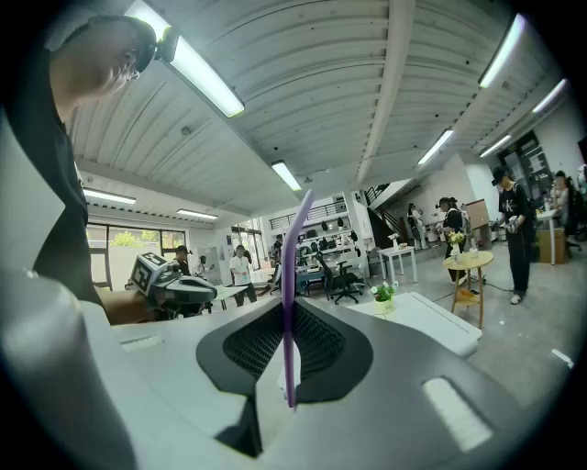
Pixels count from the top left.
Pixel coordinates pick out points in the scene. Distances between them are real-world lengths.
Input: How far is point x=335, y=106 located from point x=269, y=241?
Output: 4.45 meters
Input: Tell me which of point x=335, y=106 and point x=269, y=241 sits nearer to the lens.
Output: point x=335, y=106
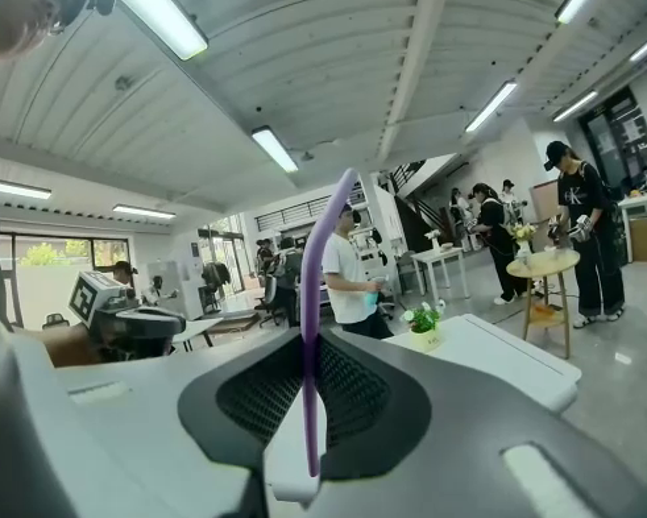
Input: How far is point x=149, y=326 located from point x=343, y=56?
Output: 2.19 meters
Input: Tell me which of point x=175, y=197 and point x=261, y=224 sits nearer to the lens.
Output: point x=175, y=197
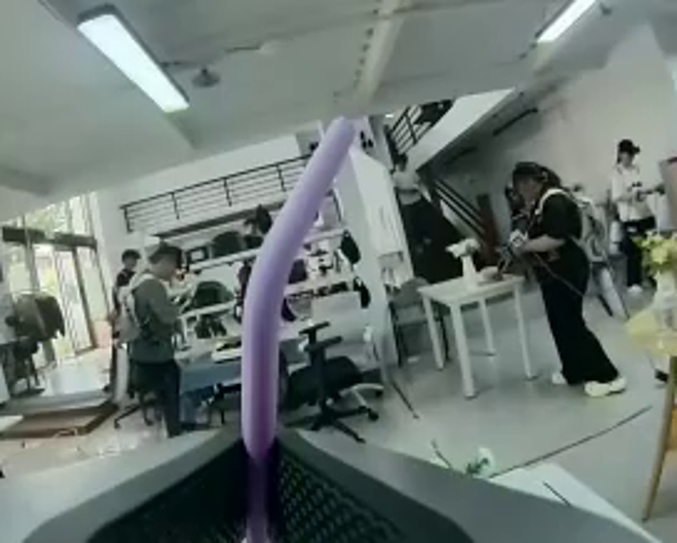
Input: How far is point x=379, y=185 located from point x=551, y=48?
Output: 2.84 meters
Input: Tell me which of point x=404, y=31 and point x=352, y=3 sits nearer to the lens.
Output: point x=352, y=3
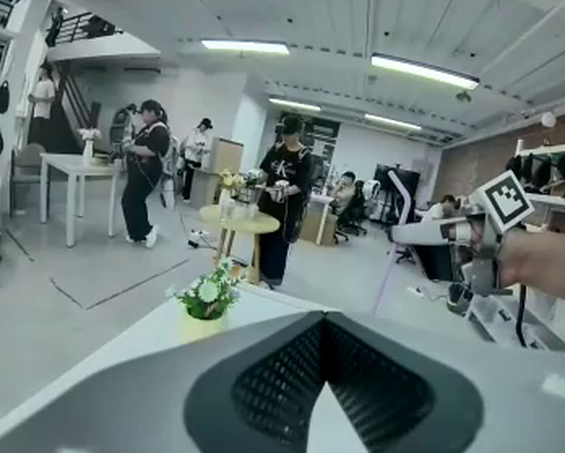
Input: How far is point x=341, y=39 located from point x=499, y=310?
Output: 3.39 meters
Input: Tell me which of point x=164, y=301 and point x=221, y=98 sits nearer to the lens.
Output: point x=164, y=301
